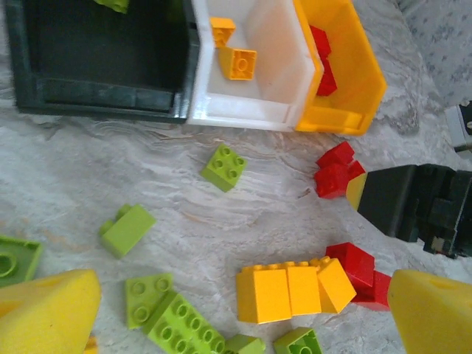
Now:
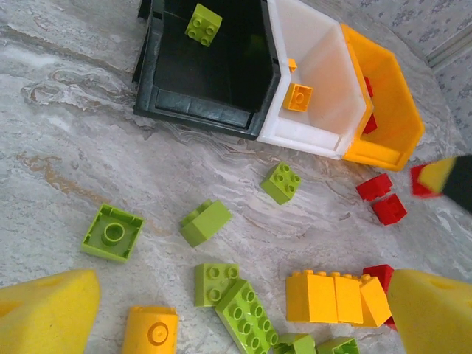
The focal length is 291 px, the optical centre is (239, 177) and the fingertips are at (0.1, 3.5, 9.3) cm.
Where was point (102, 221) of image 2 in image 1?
out of view
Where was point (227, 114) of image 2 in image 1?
[143, 98]
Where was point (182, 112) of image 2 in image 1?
[83, 103]
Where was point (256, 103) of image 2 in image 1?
[178, 80]
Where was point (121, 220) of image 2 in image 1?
[12, 248]
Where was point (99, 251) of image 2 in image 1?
out of view
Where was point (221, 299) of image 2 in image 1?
[149, 319]
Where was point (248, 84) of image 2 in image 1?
[170, 56]
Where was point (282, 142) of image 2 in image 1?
[220, 122]
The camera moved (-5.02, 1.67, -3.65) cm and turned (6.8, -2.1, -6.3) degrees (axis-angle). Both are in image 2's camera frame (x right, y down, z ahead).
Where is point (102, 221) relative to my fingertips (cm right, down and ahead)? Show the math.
Match in image 1: out of view, so can't triangulate
Depth by eye ≈ 20.5 cm
Right of the camera ≈ -9.8 cm
Down from the camera ≈ 3.2 cm
Offset = (right, down, depth) − fingertips = (-9.8, 3.2, 20.5) − (0.1, 3.5, 9.3) = (-9.9, -0.3, 11.2) cm
Would the fingertips close on that exact spot? no
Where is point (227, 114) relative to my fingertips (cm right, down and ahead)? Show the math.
Match in image 1: (143, 98)
Lens distortion: small
Corrected for the turn = (143, 98) rotated by (-6.8, 2.1, 6.3) degrees = (164, 126)
Parallax in x = 164 − 227 = -63 px
Pixels from centre = 164 − 239 = -75 px
Depth = (focal length × move right − pixels from centre × move ahead) ÷ parallax = (291 × (-5.02) − (-75) × (-3.65)) ÷ (-63) = (-1460.82 − 273.75) ÷ (-63) = -1734.57 ÷ (-63) = 27.5 cm
Right of the camera = (x − centre x) × depth ÷ focal length = (227 − 239) × 27.5 ÷ 291 = -1.1 cm
Down from the camera = (y − centre y) × depth ÷ focal length = (114 − 177) × 27.5 ÷ 291 = -6.0 cm
Offset = (right, down, depth) − fingertips = (-1.1, -6.0, 27.5) − (0.1, 3.5, 9.3) = (-1.2, -9.5, 18.2) cm
Would the fingertips close on that exact spot? no
